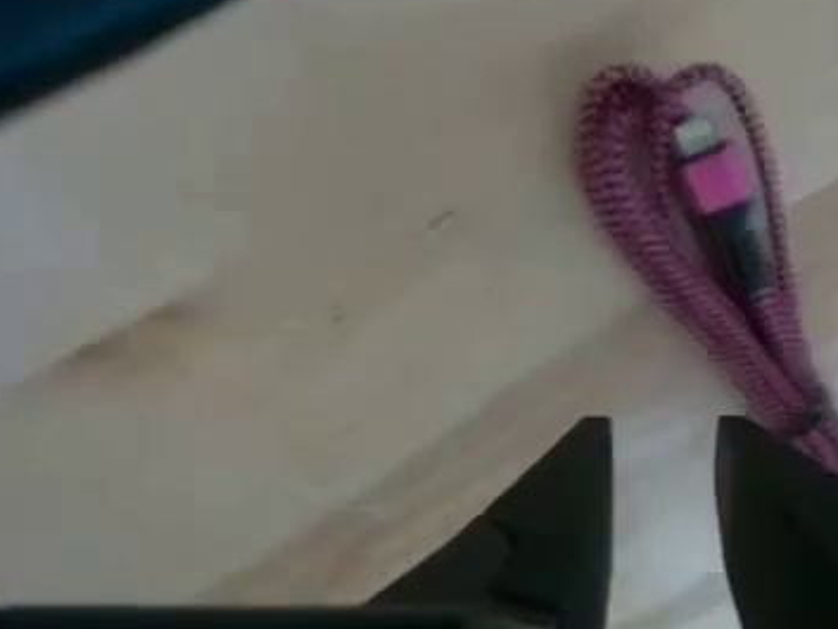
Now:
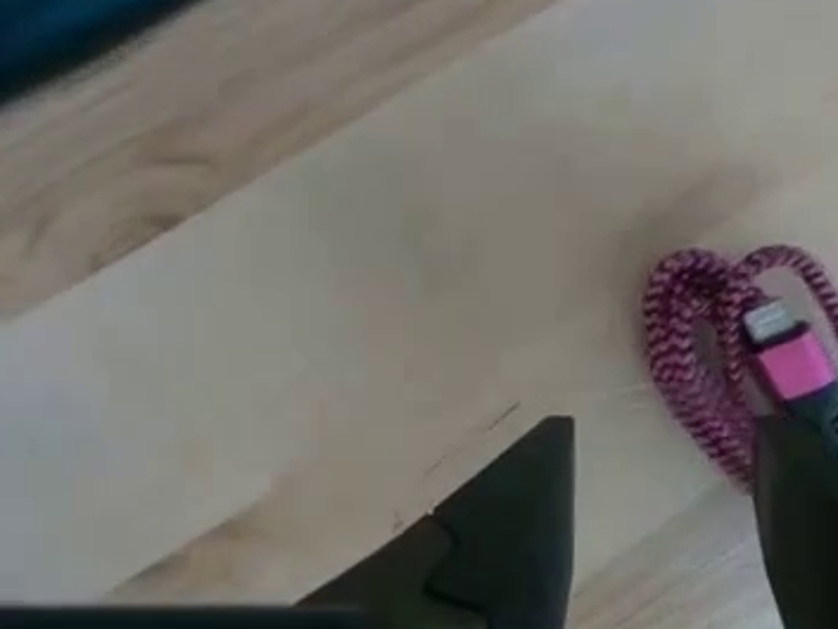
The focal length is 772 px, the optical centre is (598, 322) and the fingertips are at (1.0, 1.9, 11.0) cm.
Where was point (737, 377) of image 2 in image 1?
[663, 189]
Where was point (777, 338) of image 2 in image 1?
[702, 153]
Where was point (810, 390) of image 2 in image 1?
[728, 205]
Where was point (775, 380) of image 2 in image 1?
[696, 194]
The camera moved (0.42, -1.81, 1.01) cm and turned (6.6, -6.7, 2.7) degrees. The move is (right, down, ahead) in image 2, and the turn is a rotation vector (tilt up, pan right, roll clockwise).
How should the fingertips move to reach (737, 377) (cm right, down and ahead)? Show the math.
Match in image 1: (663, 189)
Lens distortion: small
With the camera's turn undone = (663, 189) rotated by (-6.6, 6.7, -2.7) degrees = (749, 273)
Shift in y = 273 - 377 = -104 px
Pixels from centre = 273 - 322 = -49 px
Depth = (focal length * move down - pixels from centre * move ahead) / shift = (772 * (-1.81) - (-49) * 1.01) / (-104) = (-1397.32 - (-49.49)) / (-104) = -1347.83 / (-104) = 13.0 cm
Right of the camera = (x - centre x) * depth / focal length = (737 - 598) * 13.0 / 772 = 2.3 cm
Down from the camera = (y - centre y) * depth / focal length = (377 - 322) * 13.0 / 772 = 0.9 cm
Offset = (right, down, depth) - fingertips = (2.3, 0.9, 13.0) - (1.0, 1.9, 11.0) = (1.3, -1.0, 2.0) cm
Between the fingers? no
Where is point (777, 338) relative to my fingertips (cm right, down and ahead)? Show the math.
Match in image 1: (702, 153)
Lens distortion: small
With the camera's turn undone = (702, 153) rotated by (-6.6, 6.7, -2.7) degrees = (787, 235)
Shift in y = 235 - 338 = -103 px
Pixels from centre = 235 - 322 = -87 px
Depth = (focal length * move down - pixels from centre * move ahead) / shift = (772 * (-1.81) - (-87) * 1.01) / (-103) = (-1397.32 - (-87.87)) / (-103) = -1309.45 / (-103) = 12.7 cm
Right of the camera = (x - centre x) * depth / focal length = (777 - 598) * 12.7 / 772 = 2.9 cm
Down from the camera = (y - centre y) * depth / focal length = (338 - 322) * 12.7 / 772 = 0.3 cm
Offset = (right, down, depth) - fingertips = (2.9, 0.3, 12.7) - (1.0, 1.9, 11.0) = (1.9, -1.6, 1.7) cm
Between the fingers? no
